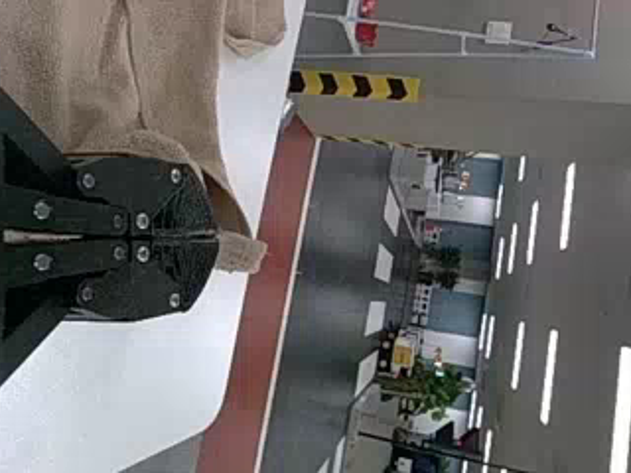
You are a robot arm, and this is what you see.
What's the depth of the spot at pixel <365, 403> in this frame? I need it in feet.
23 feet or so.
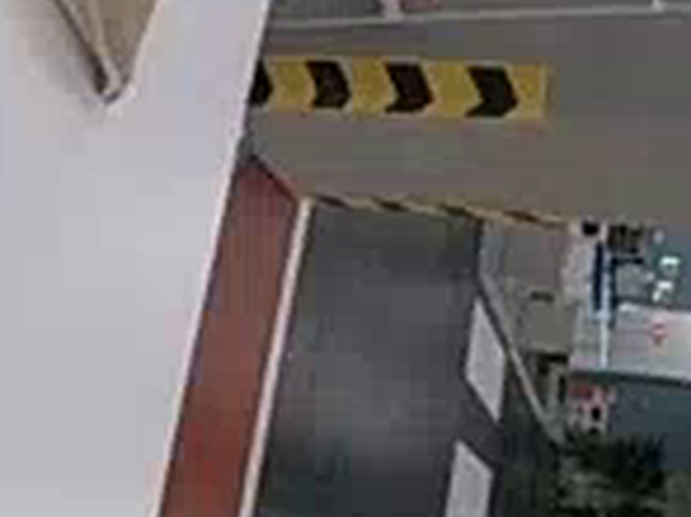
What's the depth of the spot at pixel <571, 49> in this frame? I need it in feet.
7 feet or so.
